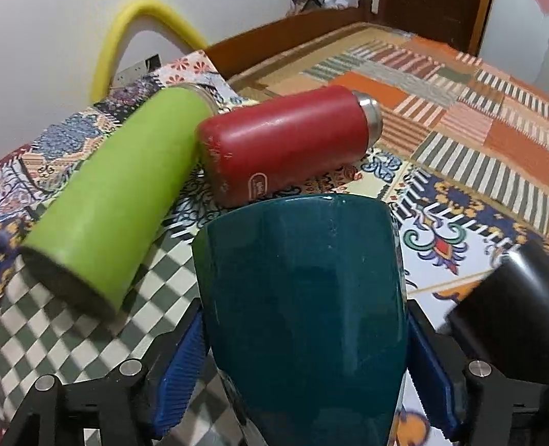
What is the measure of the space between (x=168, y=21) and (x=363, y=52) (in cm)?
78.1

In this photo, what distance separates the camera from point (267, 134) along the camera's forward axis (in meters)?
0.18

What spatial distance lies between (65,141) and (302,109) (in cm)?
40.5

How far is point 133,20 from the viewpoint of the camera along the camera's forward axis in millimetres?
929

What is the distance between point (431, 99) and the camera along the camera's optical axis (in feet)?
2.17

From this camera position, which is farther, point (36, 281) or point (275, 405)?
point (36, 281)

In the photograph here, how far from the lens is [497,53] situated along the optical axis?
1.34 m

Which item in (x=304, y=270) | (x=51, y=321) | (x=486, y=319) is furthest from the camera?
(x=51, y=321)

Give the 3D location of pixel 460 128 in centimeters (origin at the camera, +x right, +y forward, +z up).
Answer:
(40.2, 58.4, 21.0)

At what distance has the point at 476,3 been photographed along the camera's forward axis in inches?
61.70

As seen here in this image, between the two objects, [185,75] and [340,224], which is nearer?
[340,224]

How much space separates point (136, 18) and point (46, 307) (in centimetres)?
118.5

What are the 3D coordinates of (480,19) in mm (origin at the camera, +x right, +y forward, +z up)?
(1163, 1265, 1201)

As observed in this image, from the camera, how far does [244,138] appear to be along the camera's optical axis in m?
0.18

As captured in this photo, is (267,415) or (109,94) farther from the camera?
(109,94)

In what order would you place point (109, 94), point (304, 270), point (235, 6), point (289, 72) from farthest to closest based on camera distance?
1. point (235, 6)
2. point (109, 94)
3. point (289, 72)
4. point (304, 270)

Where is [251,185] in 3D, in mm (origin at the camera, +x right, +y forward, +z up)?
(-13, 187, 22)

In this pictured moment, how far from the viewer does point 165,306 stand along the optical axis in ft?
0.55

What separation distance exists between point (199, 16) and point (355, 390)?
58.85 inches

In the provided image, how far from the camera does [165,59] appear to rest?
1176mm

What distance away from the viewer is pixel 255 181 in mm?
186

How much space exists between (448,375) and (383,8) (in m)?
2.90

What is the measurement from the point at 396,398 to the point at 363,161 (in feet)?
0.64
